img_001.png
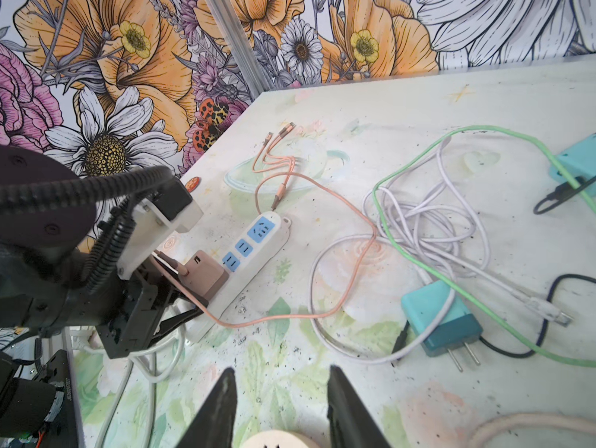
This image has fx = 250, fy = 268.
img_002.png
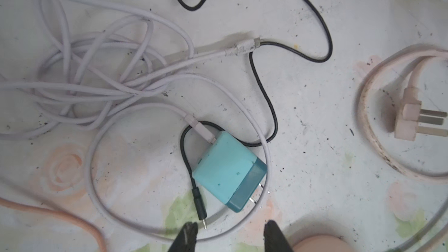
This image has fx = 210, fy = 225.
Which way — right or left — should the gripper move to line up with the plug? right
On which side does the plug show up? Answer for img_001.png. left
